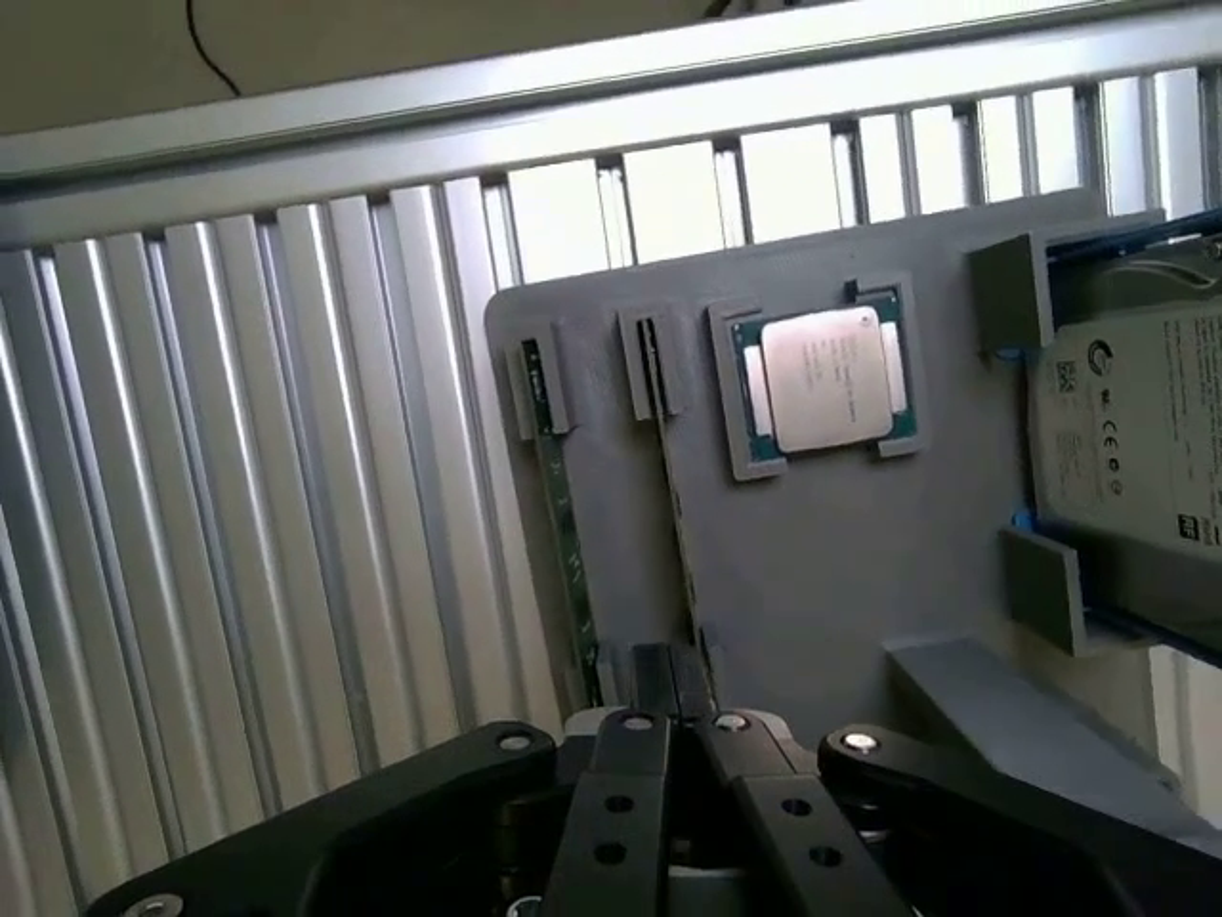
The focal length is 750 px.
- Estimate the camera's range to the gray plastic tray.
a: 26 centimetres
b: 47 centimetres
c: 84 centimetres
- a
